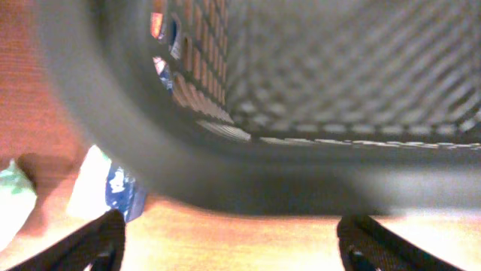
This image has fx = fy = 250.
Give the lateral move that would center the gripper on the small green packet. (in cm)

28 centimeters left

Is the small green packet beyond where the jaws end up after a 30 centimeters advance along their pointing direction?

no

